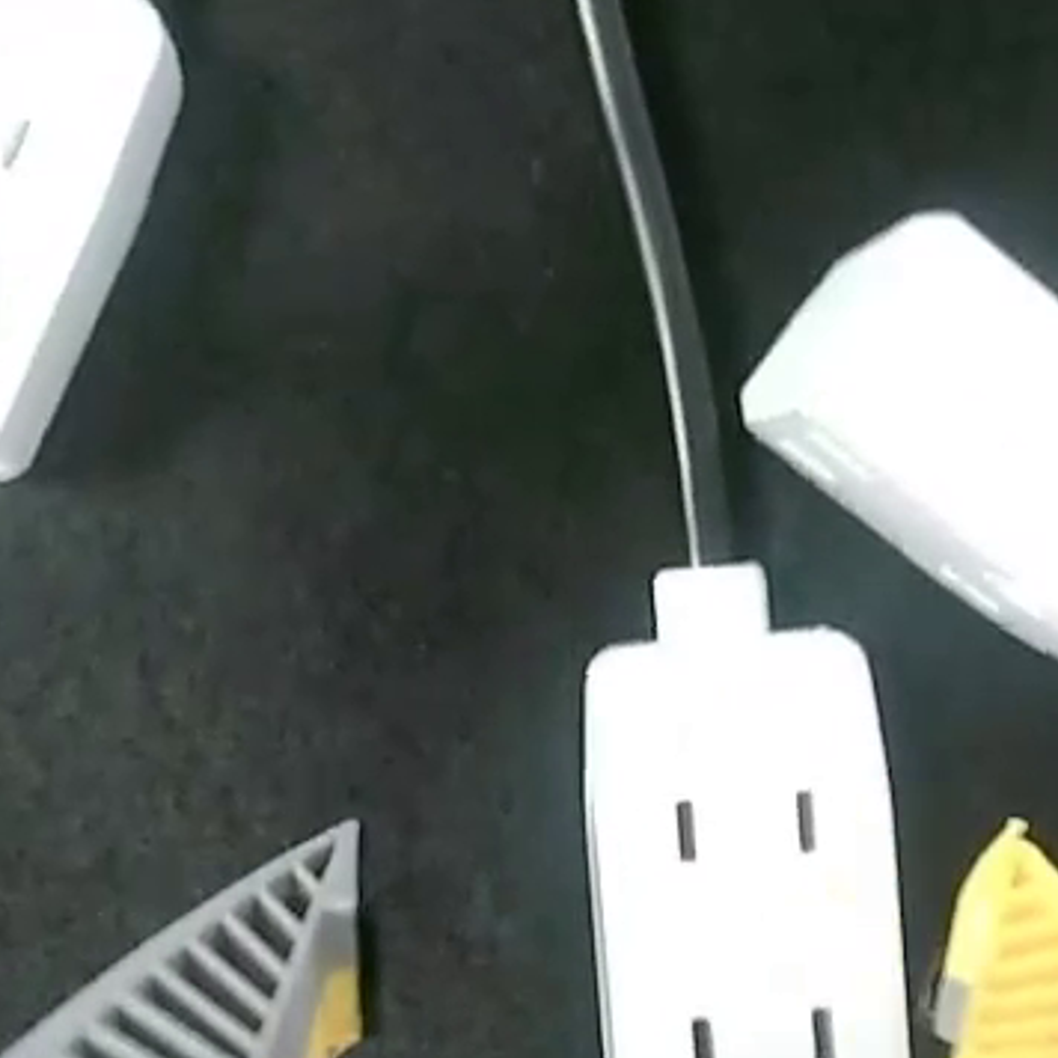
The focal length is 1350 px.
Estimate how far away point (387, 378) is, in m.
0.148
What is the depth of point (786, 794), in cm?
12.4
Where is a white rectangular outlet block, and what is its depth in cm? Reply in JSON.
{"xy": [744, 913], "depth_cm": 12.4}
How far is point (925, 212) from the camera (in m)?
0.146
